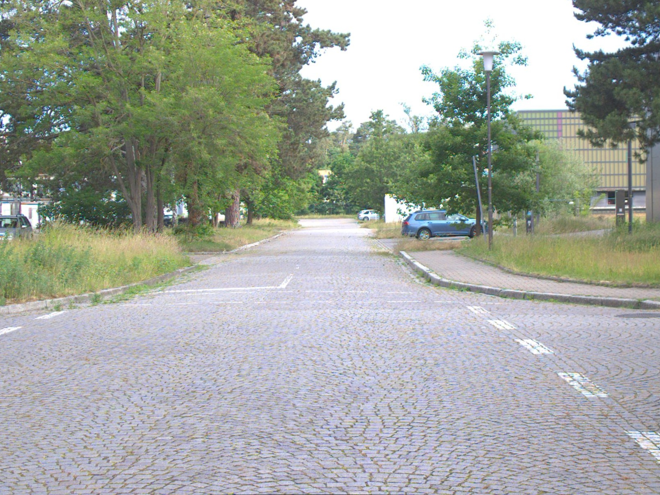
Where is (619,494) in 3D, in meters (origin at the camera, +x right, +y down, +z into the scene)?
(1.52, 1.29, 7.44)

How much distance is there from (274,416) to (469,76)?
40.6m

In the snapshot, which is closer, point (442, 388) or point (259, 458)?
point (259, 458)

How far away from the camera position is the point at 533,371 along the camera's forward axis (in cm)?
1234

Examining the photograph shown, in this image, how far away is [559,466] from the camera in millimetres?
7981

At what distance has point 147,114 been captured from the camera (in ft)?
171

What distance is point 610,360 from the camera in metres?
13.2

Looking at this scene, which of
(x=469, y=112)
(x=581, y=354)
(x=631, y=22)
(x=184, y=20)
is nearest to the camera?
(x=581, y=354)

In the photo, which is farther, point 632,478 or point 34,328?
point 34,328

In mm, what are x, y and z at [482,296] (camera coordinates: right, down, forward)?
(2564, 817, 23858)

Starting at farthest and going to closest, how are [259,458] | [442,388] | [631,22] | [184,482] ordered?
[631,22] > [442,388] > [259,458] > [184,482]

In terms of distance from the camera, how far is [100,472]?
7907 millimetres

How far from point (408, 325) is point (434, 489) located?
1021 centimetres

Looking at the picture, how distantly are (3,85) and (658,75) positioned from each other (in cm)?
3121

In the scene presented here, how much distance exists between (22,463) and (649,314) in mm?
12019

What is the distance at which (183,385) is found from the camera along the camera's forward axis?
11535mm

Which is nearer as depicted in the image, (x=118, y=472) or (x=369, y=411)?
(x=118, y=472)

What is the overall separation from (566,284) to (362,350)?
12.5 metres

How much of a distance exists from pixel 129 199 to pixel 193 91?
5.95 metres

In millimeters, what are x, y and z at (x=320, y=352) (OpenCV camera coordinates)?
(-92, 1037, 14061)

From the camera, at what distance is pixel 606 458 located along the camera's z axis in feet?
27.1

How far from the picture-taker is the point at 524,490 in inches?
292

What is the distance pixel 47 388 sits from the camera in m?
11.6
